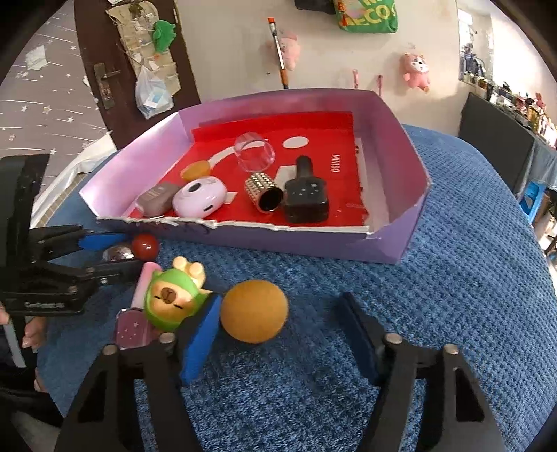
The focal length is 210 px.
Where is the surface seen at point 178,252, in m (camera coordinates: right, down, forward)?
(-0.086, 0.009, 0.168)

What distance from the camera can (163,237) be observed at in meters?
0.174

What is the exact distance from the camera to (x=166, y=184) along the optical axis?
8.26 inches

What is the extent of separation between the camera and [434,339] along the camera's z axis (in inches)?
3.66

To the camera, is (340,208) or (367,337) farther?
(340,208)

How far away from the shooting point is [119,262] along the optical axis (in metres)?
0.137

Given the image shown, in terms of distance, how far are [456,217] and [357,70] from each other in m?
1.242

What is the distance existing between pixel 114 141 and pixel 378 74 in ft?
4.678

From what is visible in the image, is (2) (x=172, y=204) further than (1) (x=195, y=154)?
No

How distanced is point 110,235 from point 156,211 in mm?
56

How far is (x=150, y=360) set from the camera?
5.9cm

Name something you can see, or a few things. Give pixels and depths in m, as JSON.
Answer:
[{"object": "orange ball", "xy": [255, 311], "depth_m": 0.110}]

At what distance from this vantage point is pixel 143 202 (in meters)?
0.193

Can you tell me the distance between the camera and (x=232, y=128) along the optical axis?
288mm

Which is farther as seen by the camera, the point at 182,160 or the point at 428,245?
the point at 182,160

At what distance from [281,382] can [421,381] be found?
0.262 feet

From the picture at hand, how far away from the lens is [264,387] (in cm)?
9.6

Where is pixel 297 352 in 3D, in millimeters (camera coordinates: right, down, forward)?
(10, 61, 107)
